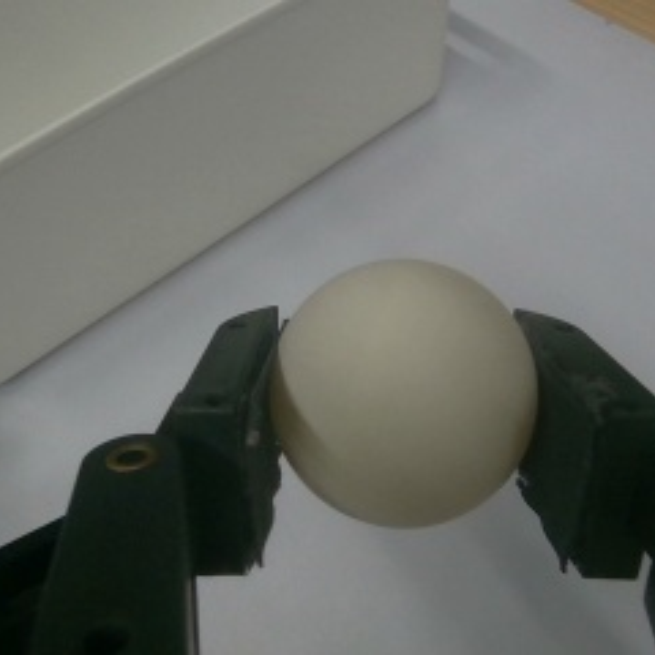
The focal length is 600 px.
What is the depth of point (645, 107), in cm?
28.7
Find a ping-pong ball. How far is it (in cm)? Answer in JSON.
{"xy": [457, 416], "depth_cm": 7.9}
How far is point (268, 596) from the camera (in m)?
0.20
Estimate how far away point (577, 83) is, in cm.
30.0
